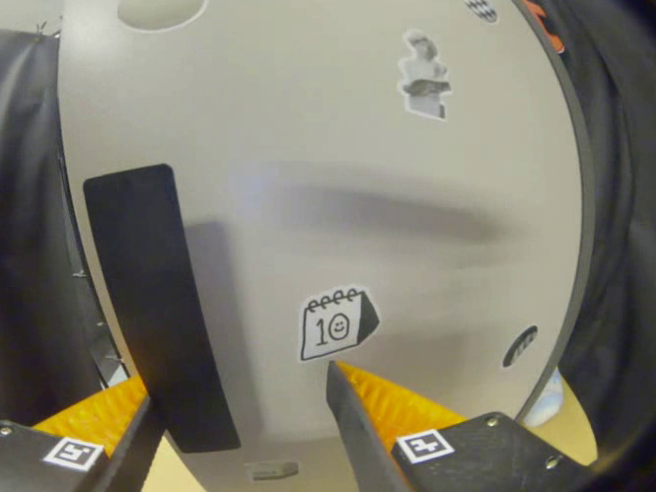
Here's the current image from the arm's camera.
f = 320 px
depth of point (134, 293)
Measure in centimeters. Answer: 9.2
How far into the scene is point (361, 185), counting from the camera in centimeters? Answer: 12.5
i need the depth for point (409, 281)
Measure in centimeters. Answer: 14.1
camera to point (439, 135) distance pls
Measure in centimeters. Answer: 13.0
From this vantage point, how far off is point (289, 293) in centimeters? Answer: 12.7
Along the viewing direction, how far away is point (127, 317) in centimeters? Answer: 9.3
